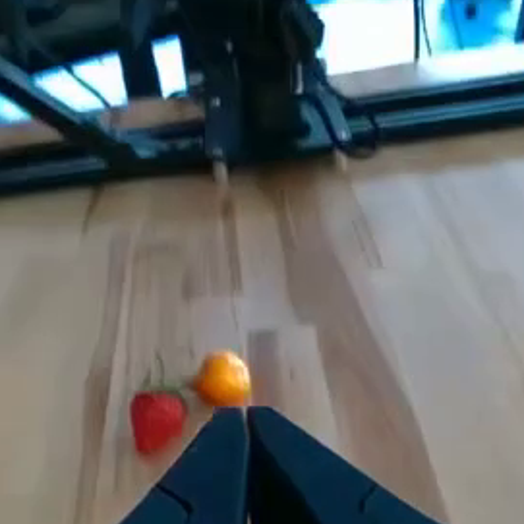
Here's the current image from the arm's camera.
From this photo, how wide is the strawberry? Tell me briefly.

0.029 meters wide.

How distant is the strawberry at column 157, row 407 from the small orange fruit at column 223, row 381? Tell me briefly.

Straight line: 0.040 meters.

Tell me the distance from the viewpoint to the small orange fruit at column 223, row 381. Tell me briefly.

Roughly 0.353 meters.

